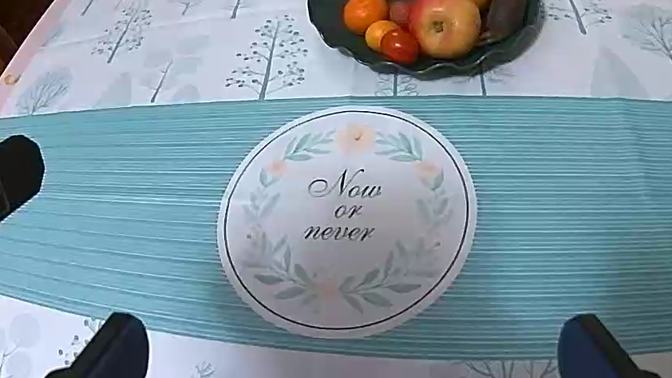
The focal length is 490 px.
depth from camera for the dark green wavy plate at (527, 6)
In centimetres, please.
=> 45.0cm
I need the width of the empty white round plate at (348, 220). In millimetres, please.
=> 208mm
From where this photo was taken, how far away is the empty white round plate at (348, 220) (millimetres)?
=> 376mm
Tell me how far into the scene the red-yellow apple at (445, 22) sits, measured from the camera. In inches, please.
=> 16.2in
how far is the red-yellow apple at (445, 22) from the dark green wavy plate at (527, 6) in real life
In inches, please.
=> 4.3in
